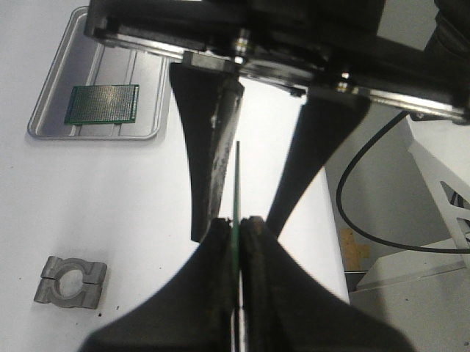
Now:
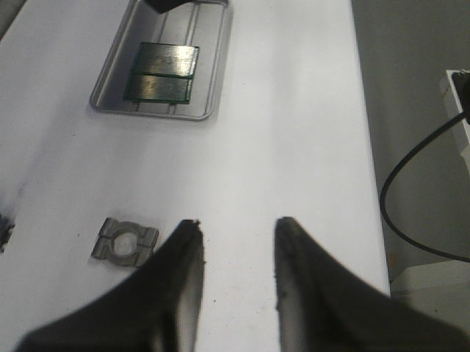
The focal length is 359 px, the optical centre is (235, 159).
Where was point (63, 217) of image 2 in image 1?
[2, 260]
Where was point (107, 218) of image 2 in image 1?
[50, 257]
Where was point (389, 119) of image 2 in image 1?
hidden
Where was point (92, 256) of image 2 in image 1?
[35, 300]
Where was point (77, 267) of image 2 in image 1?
[20, 313]
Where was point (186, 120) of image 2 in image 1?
[133, 140]
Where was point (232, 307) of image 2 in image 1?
hidden
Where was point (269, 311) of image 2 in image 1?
hidden
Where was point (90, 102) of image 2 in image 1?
[28, 130]
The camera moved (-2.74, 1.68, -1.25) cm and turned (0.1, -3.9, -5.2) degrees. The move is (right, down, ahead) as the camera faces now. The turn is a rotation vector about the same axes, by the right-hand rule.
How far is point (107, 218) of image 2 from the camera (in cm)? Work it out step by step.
In image 1: (50, 257)
Lens distortion: small
With the camera's turn undone = (50, 257) rotated by (-0.1, 3.9, 5.2) degrees = (72, 239)
Disparity in x = 72 − 107 = -35 px
Pixels from centre = 72 − 235 = -163 px
Depth = (focal length × move right − pixels from centre × move ahead) / disparity = (359 × (-2.74) − (-163) × (-1.25)) / (-35) = (-983.66 − 203.75) / (-35) = -1187.41 / (-35) = 33.9 cm
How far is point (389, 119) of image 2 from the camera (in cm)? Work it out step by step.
In image 1: hidden, so can't triangulate
Depth ≈ 135.8 cm
